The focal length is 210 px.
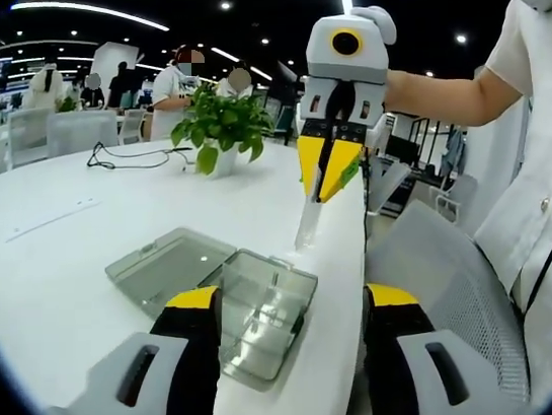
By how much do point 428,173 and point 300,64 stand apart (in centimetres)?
372.5

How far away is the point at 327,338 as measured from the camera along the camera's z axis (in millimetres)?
223

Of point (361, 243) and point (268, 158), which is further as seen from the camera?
point (268, 158)

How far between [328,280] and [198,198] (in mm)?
375

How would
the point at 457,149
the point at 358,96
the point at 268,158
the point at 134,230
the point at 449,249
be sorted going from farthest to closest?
the point at 457,149
the point at 268,158
the point at 134,230
the point at 449,249
the point at 358,96

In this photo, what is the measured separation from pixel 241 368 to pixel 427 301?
0.232 m

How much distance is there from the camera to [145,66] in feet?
12.029

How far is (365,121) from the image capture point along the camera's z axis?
147mm

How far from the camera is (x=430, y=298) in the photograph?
0.657ft

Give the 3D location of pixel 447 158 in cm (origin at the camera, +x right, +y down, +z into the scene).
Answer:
(217.9, -59.3, 202.9)

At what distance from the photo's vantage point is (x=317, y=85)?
17.8cm

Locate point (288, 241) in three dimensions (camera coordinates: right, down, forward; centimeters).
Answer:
(2.4, 6.9, 42.3)

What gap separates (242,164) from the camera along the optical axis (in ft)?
3.043

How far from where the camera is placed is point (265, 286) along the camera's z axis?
0.293 metres

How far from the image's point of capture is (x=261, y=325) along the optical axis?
0.231 m

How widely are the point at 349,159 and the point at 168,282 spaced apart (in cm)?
24.1

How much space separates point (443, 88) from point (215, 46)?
17.554 feet

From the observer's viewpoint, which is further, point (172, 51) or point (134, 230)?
point (172, 51)

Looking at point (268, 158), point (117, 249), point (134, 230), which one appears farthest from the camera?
point (268, 158)

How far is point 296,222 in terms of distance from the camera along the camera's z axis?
510 mm

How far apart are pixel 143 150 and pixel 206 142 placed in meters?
0.471

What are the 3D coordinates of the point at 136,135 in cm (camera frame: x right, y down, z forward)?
(-198.1, -96.3, 240.3)
